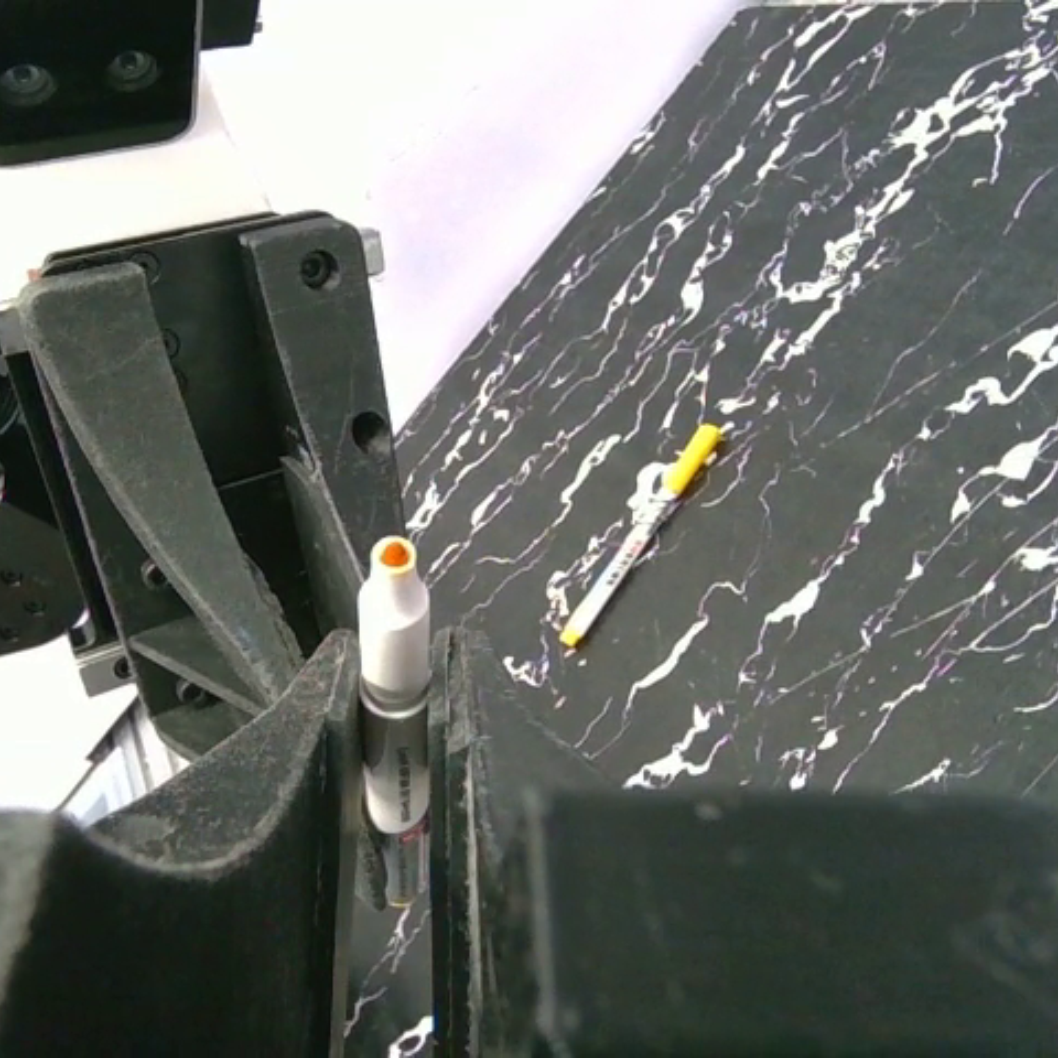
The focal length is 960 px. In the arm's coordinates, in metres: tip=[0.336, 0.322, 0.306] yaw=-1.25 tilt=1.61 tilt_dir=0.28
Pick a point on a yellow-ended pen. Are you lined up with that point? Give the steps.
Yellow-ended pen: pixel (653, 512)
Going straight down, the gripper lands at: (982, 1036)
Offset right in the image ≈ -0.066 m
Offset up in the image ≈ 0.273 m
Image right, in the arm's axes = (cos(yaw), sin(yaw)) = (cos(-1.25), sin(-1.25)) = (0.315, -0.949)
Image up, in the arm's axes = (-sin(yaw), cos(yaw)) = (0.949, 0.315)
Move = offset right × image right + offset up × image up = -0.066 × (0.315, -0.949) + 0.273 × (0.949, 0.315) = (0.238, 0.149) m
Goal = tip + move = (0.336, 0.322) + (0.238, 0.149) = (0.574, 0.471) m
Length of the move = √(0.238² + 0.149²) = 0.281 m
Lined up (within 0.02 m)? 0.281 ≥ 0.02, so no
